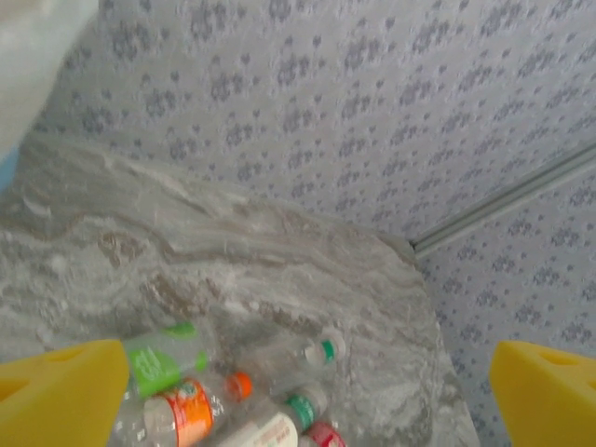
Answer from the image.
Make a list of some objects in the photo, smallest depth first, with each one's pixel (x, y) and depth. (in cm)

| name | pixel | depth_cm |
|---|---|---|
| white plastic bag | [35, 35] | 14.9 |
| plastic bottle | [186, 413] | 34.8 |
| plastic bottle | [157, 360] | 35.1 |
| plastic bottle | [273, 425] | 38.9 |
| plastic bottle | [277, 369] | 44.8 |

